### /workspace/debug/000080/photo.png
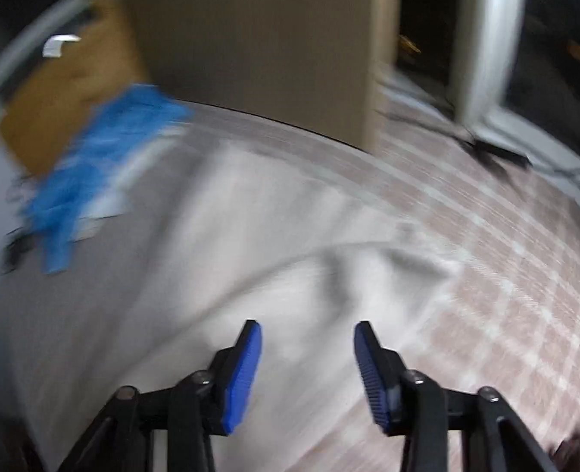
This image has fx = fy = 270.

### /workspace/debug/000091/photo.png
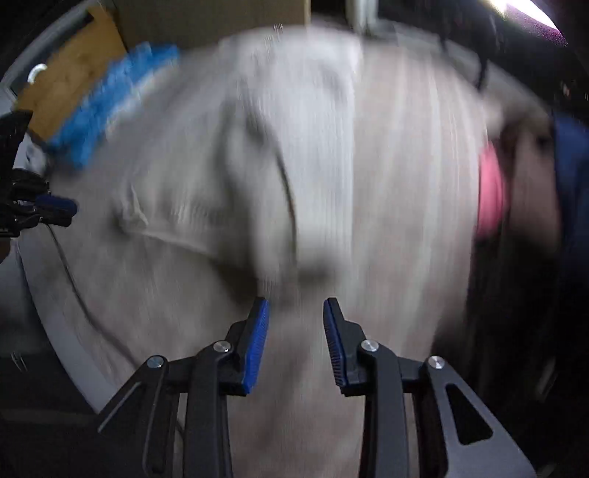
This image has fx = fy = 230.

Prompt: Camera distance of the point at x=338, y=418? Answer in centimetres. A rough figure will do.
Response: The depth is 12 cm.

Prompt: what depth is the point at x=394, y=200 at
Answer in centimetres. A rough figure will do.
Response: About 17 cm from the camera.

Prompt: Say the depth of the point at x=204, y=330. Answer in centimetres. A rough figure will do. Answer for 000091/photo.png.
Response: 16 cm from the camera.

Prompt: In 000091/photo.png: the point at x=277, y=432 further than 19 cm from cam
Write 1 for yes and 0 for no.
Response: 0

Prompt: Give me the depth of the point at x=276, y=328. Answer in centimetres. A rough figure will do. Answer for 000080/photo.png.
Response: That's 20 cm.

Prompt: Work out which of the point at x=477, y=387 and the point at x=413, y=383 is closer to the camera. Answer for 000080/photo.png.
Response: The point at x=413, y=383, I think.

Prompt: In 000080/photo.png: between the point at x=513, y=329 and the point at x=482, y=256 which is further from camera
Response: Probably the point at x=482, y=256.

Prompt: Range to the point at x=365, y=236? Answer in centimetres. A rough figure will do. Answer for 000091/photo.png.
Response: Approximately 16 cm.

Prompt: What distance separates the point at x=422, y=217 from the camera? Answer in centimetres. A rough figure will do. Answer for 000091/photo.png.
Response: Looks like 16 cm.

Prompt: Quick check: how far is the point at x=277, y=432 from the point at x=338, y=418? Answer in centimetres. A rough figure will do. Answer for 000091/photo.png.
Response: roughly 5 cm

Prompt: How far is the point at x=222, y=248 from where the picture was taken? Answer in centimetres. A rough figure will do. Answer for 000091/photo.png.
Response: I'd estimate 17 cm.

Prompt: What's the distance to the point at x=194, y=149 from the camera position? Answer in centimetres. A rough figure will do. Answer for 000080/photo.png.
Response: It's about 35 cm away.

